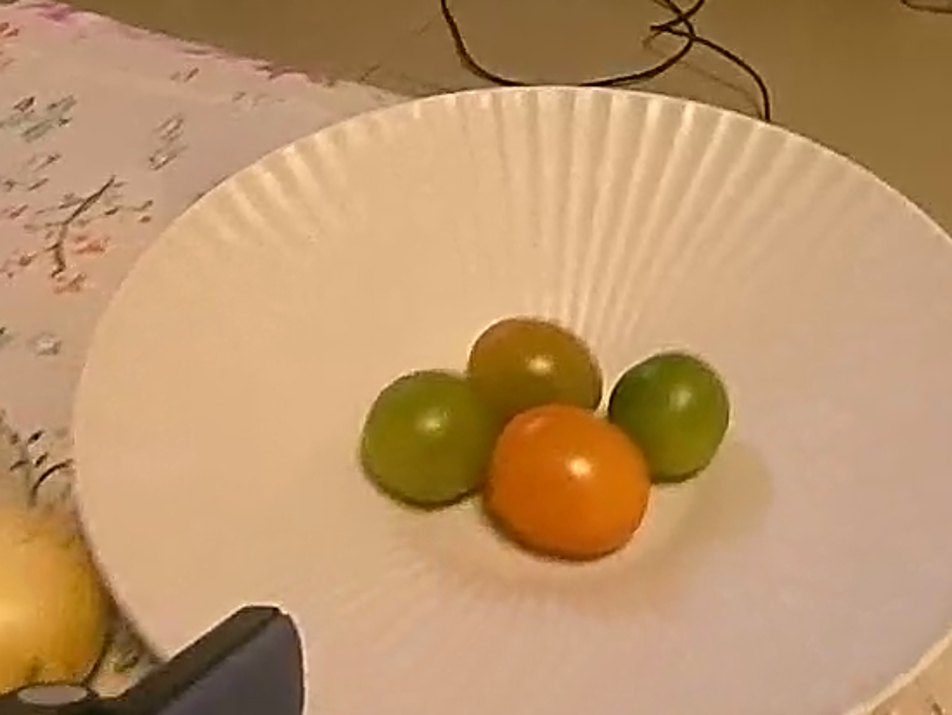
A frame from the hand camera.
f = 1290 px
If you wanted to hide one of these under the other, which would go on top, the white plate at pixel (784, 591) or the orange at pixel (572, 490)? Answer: the white plate
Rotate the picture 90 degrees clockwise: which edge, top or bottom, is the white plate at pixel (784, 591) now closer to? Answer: bottom
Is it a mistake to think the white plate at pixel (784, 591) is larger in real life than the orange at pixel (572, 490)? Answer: no
